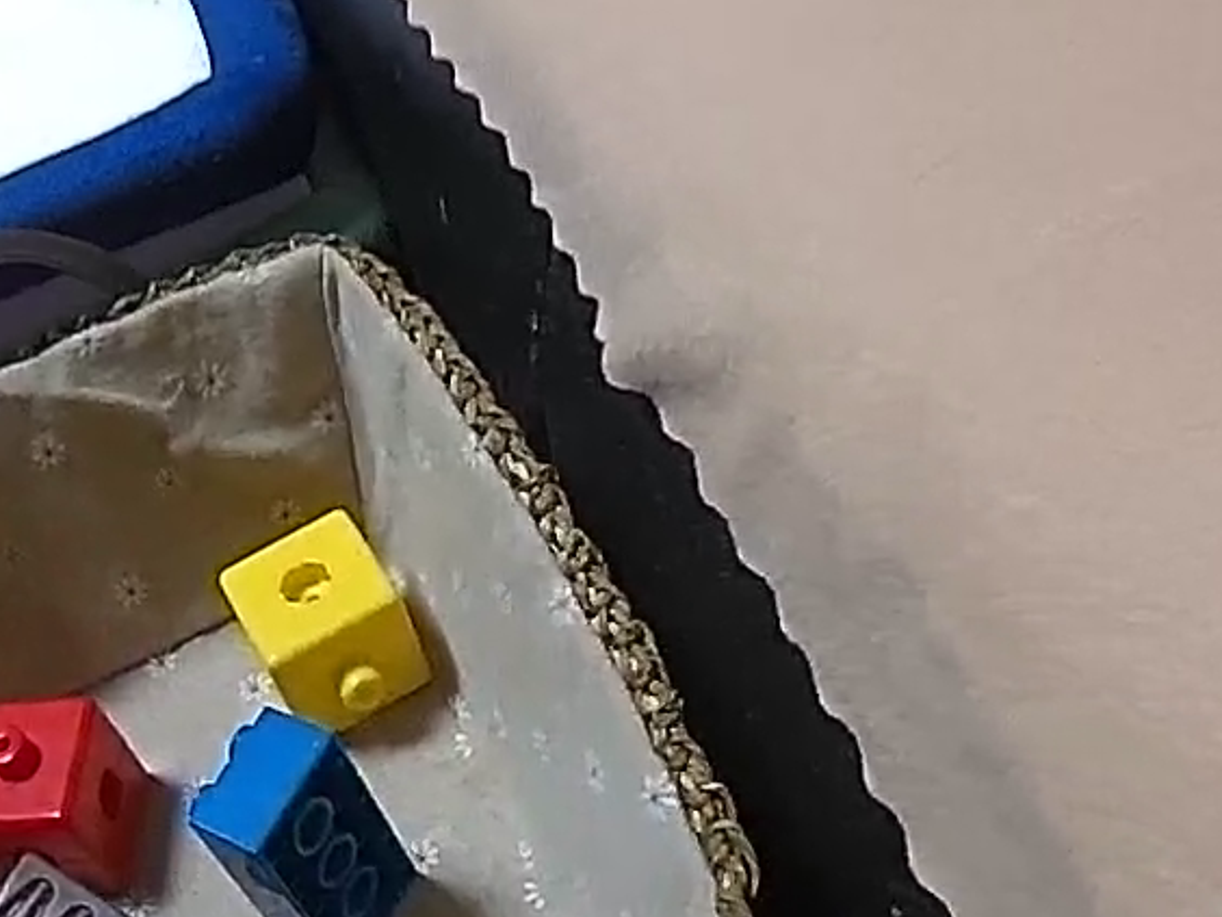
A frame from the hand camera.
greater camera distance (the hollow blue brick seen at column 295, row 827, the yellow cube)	the yellow cube
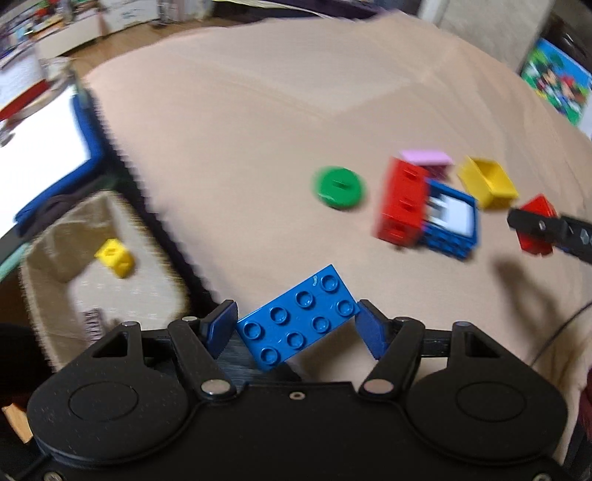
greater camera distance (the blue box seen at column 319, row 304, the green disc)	the green disc
